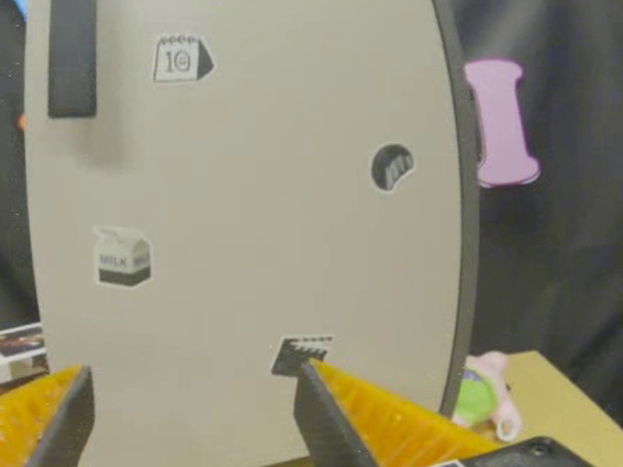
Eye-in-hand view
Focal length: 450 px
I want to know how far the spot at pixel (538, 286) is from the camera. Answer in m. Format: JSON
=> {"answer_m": 0.962}
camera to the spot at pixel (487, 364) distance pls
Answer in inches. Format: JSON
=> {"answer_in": 28.7}
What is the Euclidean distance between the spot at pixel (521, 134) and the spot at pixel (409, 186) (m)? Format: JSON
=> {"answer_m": 0.693}
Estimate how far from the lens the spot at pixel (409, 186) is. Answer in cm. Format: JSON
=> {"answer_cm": 36.4}
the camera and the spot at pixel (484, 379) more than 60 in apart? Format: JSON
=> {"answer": false}
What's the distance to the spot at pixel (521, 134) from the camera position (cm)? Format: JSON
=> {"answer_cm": 89.7}
